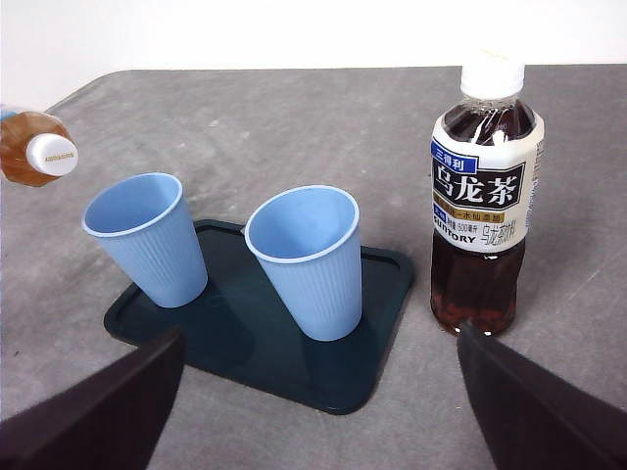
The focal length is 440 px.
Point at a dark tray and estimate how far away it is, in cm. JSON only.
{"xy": [381, 322], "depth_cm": 35.8}
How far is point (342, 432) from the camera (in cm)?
30.5
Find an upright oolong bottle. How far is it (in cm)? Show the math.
Pixel: (485, 197)
Edges: (432, 187), (530, 203)
Span in pixels = √((530 - 432)² + (203 - 187)²) = 99 px
Physical span ≈ 5.4 cm
Distance = focal length · physical span / span in pixels = 440 · 5.4 / 99 = 24.0 cm
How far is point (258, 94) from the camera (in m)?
0.741
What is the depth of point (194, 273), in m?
0.406
